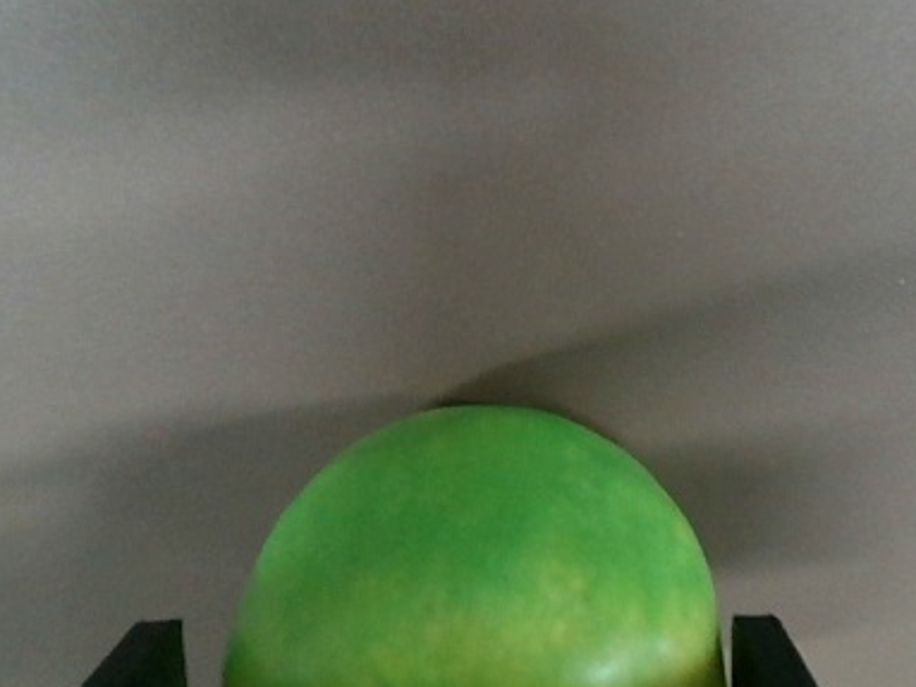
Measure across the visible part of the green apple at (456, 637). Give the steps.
Real size ~ 7.3 cm
Endpoints: (233, 637), (718, 637)
Size in pixels = 718 - 233 = 485 px
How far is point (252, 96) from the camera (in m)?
0.15
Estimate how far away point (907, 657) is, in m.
0.20
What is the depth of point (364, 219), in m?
0.16
